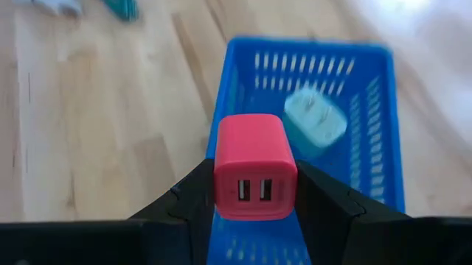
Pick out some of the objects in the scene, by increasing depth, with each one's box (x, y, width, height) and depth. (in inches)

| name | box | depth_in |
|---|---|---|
| white object | [284, 88, 63, 61] | 6.6 |
| blue plastic basket | [206, 37, 198, 228] | 8.0 |

